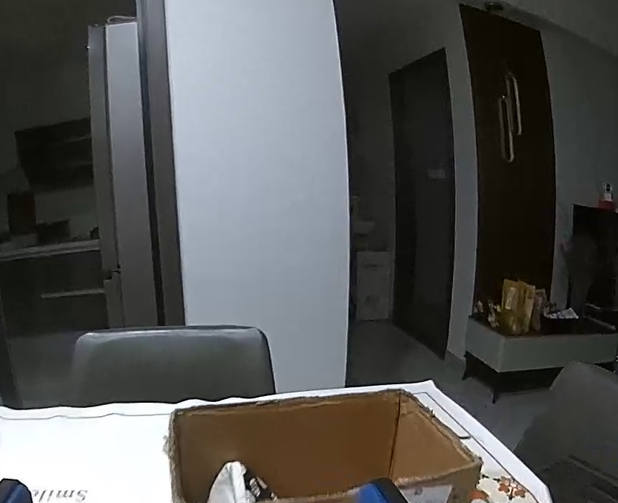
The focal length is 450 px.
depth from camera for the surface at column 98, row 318 3.11 meters.
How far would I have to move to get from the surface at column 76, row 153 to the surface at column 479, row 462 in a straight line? 3.57 meters.
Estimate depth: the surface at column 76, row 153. 3.17 meters.
